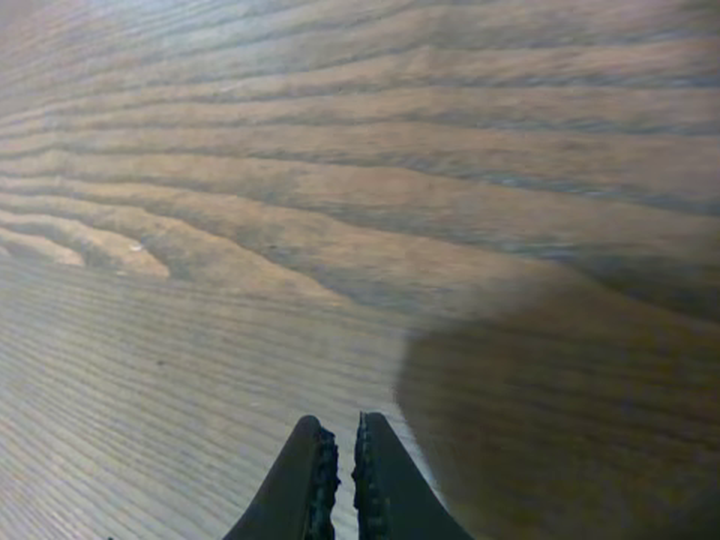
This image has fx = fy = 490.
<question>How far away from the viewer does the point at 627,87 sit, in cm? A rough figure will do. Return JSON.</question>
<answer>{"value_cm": 10}</answer>
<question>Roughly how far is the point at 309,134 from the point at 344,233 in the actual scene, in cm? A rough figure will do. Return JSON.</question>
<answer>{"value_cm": 4}</answer>
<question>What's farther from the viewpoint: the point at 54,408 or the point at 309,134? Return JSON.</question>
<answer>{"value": "point at 54,408"}</answer>
